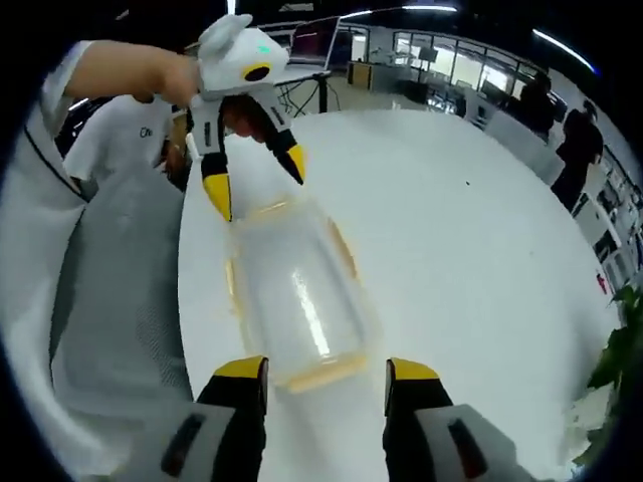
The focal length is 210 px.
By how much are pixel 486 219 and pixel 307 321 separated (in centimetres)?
37.4

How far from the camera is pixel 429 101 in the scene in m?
3.367

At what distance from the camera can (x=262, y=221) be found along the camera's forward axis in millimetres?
319

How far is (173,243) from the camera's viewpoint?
1.041 ft

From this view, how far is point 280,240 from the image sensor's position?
0.296 metres

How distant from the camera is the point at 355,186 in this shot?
362 millimetres

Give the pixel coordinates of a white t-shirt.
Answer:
(121, 141)

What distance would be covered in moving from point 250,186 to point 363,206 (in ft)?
0.702

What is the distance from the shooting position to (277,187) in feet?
1.202

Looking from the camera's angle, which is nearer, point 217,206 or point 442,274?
point 217,206

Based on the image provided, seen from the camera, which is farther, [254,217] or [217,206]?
[254,217]

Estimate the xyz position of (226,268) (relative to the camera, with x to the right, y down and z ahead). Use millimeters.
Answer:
(-132, 19, 272)

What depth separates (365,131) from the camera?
510 millimetres

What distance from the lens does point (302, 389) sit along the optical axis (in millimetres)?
187

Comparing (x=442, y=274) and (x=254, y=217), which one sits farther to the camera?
(x=254, y=217)

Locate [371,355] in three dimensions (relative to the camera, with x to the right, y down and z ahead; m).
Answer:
(0.052, 0.108, 0.205)

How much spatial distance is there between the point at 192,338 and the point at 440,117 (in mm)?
1074

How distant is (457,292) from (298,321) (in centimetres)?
20.9
